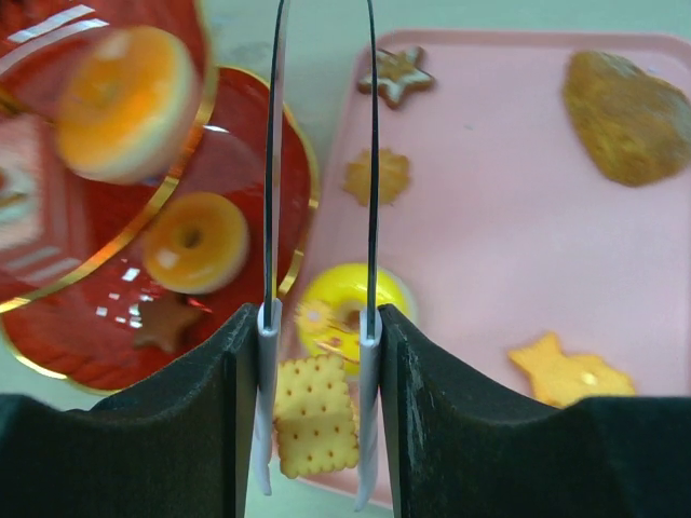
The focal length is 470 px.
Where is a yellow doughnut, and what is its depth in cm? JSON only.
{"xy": [195, 245], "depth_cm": 29.1}
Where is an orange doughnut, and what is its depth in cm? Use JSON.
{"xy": [129, 101], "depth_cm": 18.4}
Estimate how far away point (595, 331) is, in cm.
25.5
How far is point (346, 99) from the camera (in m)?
0.332
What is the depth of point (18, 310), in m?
0.305
